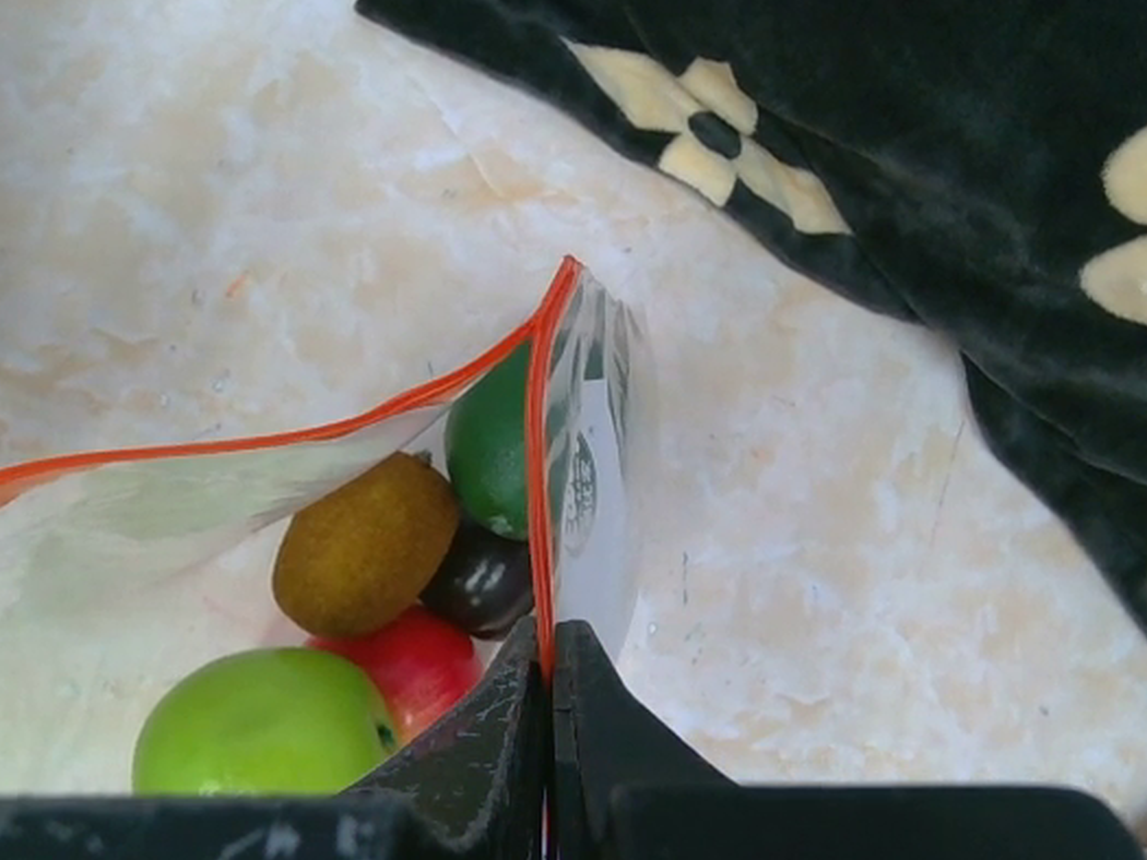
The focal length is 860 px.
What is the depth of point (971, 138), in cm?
31.0
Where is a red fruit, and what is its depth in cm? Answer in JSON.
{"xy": [418, 660], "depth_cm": 29.4}
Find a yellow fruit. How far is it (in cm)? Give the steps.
Location: (365, 546)
Opposite edges: (278, 606), (455, 500)
Apparent span = √((455 - 278)² + (606 - 500)²) = 206 px
True span ≈ 6.8 cm
Distance from the camera = focal length · true span / apparent span = 860 · 6.8 / 206 = 28.4 cm
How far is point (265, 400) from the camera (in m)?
0.376
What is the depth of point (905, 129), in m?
0.324
